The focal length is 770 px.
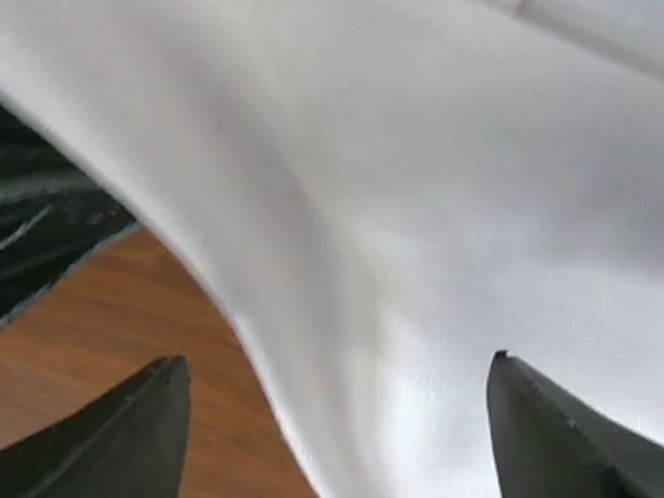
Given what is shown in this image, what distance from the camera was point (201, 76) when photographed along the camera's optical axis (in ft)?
0.565

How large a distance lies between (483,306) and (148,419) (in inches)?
4.02

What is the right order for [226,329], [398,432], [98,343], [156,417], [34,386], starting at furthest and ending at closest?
1. [34,386]
2. [98,343]
3. [226,329]
4. [398,432]
5. [156,417]

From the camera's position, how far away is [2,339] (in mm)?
312

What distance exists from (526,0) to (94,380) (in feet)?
0.742

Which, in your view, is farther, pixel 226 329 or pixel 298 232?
pixel 226 329

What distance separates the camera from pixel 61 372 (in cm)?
30.9

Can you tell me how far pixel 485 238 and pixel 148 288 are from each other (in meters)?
0.120

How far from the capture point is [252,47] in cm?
17.3

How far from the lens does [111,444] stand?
9.9cm

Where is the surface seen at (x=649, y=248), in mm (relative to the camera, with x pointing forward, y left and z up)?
(165, -69, 0)

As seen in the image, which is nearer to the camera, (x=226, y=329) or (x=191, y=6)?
(x=191, y=6)

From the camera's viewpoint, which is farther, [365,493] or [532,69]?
[365,493]

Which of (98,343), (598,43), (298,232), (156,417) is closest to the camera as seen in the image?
(156,417)

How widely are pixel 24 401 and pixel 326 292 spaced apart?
0.669 ft

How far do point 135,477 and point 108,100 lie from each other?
8.2 centimetres

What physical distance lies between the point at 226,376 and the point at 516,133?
143 millimetres

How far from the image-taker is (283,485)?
0.960 feet

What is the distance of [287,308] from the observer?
193 mm

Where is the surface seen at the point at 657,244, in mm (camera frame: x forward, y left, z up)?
(164, -70, 1)

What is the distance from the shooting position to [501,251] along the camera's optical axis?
0.181m

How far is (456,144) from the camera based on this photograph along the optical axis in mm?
170

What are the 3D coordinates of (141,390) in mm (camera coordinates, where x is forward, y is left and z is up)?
(118, 29, -22)
